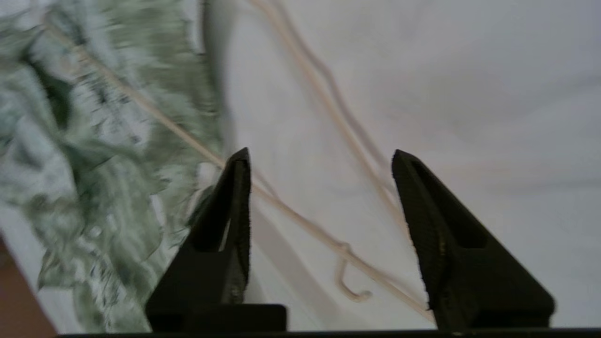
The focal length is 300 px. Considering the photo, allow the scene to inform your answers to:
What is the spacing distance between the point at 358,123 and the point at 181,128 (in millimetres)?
134

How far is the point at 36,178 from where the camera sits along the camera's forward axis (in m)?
0.422

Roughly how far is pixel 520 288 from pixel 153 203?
0.307 m

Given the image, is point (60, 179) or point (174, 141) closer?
point (174, 141)

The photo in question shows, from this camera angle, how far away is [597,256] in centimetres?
12.2

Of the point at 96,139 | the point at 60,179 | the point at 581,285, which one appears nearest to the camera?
the point at 581,285

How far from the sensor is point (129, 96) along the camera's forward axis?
244 millimetres

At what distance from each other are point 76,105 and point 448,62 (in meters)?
0.308

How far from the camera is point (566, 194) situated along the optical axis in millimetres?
122

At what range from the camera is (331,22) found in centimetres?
15.0

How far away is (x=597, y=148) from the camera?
4.57 inches

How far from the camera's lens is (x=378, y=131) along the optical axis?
15.5 centimetres

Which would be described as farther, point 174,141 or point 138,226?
point 138,226

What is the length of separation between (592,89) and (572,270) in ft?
0.246

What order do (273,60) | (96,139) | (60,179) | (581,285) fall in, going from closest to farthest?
1. (581,285)
2. (273,60)
3. (96,139)
4. (60,179)

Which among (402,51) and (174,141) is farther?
(174,141)

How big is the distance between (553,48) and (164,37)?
8.06 inches

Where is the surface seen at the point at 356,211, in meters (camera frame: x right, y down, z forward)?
(0.032, 0.024, 0.174)

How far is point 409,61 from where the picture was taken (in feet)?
0.456

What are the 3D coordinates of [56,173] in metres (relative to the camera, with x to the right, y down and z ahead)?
(-0.330, 0.005, 0.402)

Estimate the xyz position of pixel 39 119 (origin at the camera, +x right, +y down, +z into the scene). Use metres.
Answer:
(-0.261, -0.050, 0.297)

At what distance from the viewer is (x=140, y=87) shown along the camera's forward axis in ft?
0.747
